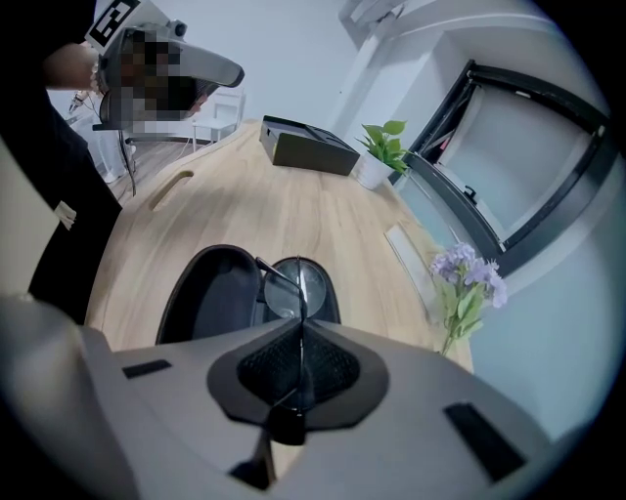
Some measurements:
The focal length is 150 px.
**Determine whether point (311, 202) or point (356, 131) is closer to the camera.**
It's point (311, 202).

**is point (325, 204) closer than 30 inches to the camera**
Yes

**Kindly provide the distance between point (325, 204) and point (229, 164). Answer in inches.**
I'd say 9.0 inches.

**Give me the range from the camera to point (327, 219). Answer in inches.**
10.8 inches from the camera.

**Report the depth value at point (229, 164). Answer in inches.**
About 10.8 inches from the camera.

